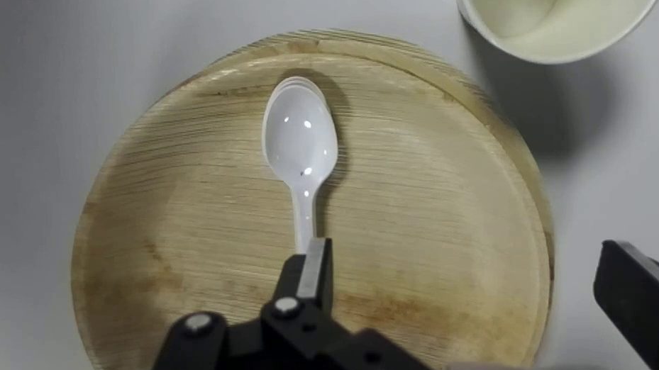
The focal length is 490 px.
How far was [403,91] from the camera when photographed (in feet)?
0.78

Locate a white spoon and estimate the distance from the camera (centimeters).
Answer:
(301,133), 24.9 centimeters

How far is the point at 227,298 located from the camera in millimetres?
287

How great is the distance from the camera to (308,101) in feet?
0.79

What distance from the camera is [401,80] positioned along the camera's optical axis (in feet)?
0.78

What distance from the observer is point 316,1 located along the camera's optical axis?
0.27m

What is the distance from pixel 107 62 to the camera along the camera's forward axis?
0.953 ft

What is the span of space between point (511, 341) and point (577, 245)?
7.5cm

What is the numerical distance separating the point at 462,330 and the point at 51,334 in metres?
0.28

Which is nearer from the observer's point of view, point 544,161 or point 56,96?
point 544,161

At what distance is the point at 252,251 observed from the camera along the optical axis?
0.923ft

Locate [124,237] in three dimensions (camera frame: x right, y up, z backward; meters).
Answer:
(-0.107, -0.028, -0.265)

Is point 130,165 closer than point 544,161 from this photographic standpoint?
Yes

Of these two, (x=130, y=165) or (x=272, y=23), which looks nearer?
(x=130, y=165)

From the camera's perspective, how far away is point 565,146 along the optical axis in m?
0.27

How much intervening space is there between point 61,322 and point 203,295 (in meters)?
0.12

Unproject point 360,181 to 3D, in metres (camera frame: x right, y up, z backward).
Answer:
(0.017, 0.002, -0.270)

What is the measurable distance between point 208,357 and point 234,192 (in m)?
0.18
